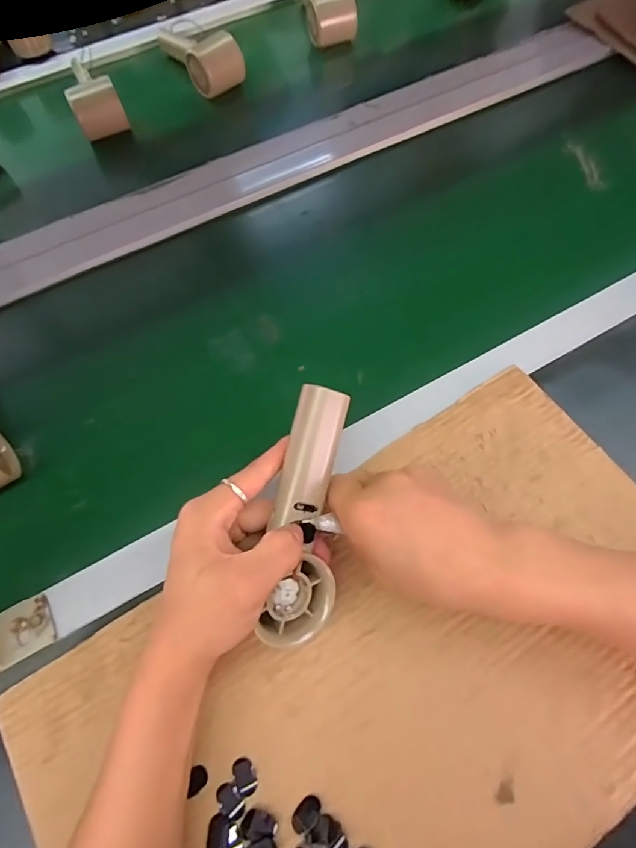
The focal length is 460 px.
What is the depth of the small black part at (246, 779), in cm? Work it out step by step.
Opposite edges: (240, 757), (249, 797)
Real size ≈ 2.5 cm
Size in pixels = sqrt((249 - 240)^2 + (797 - 757)^2) = 41 px
Depth = focal length * real size / size in pixels = 460 * 2.5 / 41 = 28.0 cm
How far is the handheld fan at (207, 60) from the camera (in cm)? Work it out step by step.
Opposite edges: (162, 50), (241, 51)
Real size ≈ 10.5 cm
Size in pixels = sqrt((241 - 162)^2 + (51 - 50)^2) = 79 px
Depth = focal length * real size / size in pixels = 460 * 10.5 / 79 = 61.1 cm
